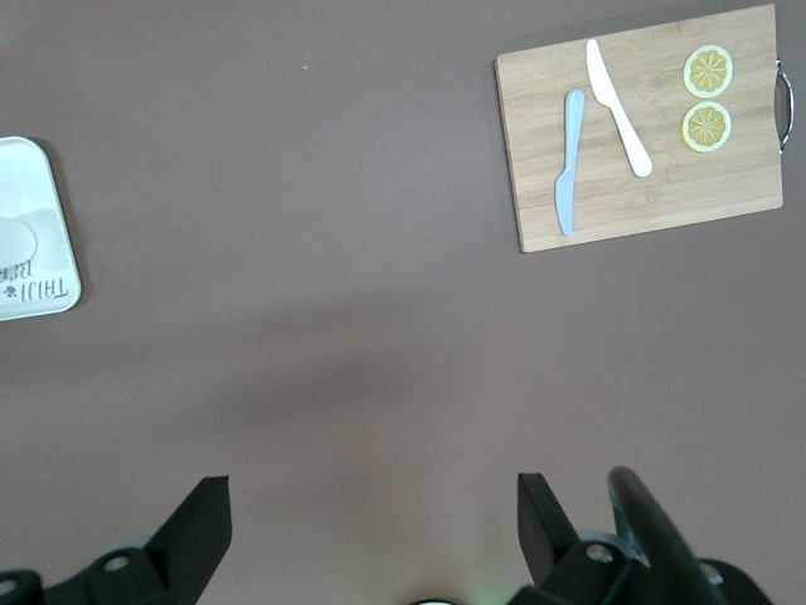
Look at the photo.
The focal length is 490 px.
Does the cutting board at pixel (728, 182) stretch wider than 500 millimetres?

No.

